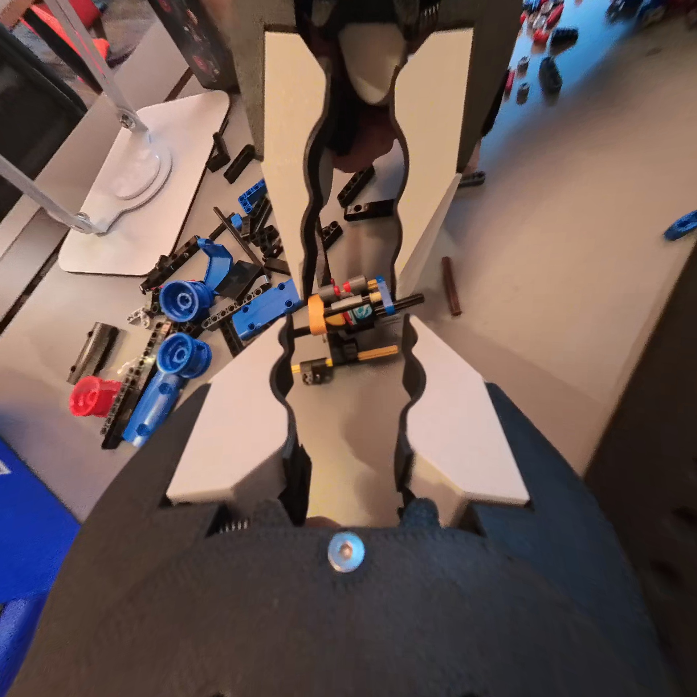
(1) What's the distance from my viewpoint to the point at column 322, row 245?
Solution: about 172mm
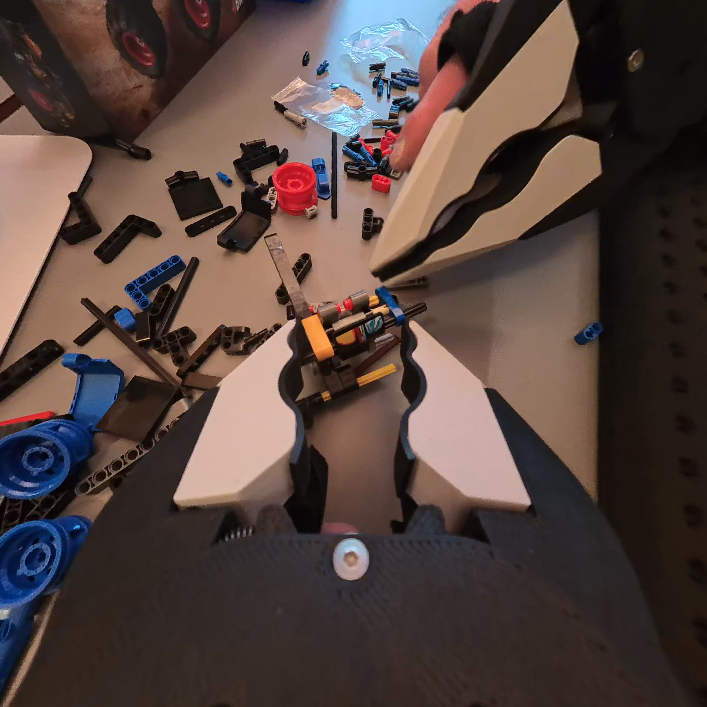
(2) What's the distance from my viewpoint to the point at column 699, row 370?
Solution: about 161mm
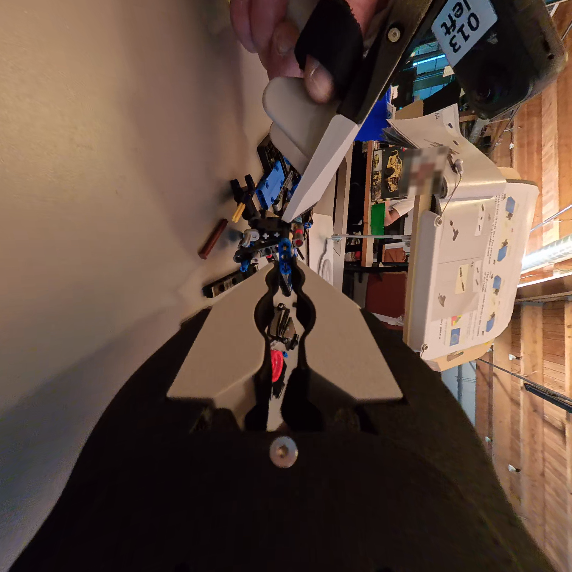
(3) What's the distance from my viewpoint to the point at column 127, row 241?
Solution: about 121mm
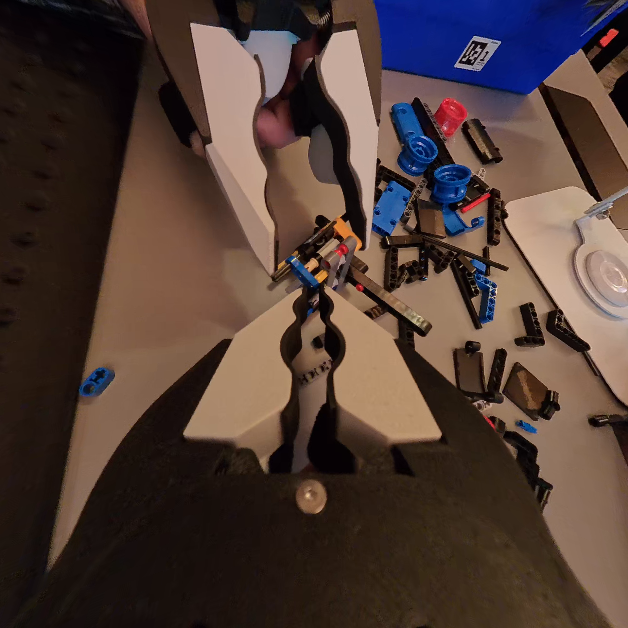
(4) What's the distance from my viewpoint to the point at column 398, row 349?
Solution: about 91mm
